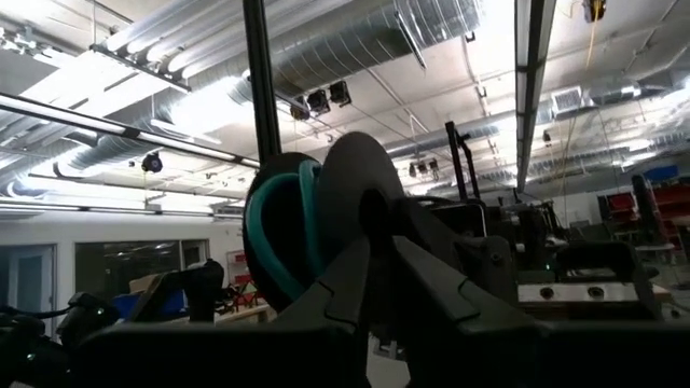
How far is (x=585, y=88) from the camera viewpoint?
4205 mm

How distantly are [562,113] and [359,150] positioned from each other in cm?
531.4

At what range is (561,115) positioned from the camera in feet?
15.06

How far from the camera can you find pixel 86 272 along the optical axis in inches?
188.97

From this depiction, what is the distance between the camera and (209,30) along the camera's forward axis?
7.751 ft

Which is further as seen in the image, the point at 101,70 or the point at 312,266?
the point at 101,70

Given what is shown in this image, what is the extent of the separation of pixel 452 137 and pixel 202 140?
270.8 centimetres

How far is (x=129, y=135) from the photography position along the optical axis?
10.024 ft

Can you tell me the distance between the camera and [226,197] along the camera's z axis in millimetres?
5695

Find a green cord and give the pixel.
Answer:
(260, 237)

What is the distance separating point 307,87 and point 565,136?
12.865ft

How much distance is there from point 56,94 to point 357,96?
8.830 feet

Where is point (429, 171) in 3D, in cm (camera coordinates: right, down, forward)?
(132.4, -30.3, 537.8)

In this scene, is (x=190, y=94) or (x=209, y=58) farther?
(x=190, y=94)

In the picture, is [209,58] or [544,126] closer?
[209,58]

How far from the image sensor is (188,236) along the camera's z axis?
5560 mm

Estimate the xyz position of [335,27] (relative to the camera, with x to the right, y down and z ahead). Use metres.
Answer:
(-0.056, -1.167, 2.471)

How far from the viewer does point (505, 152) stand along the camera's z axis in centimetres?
500.9
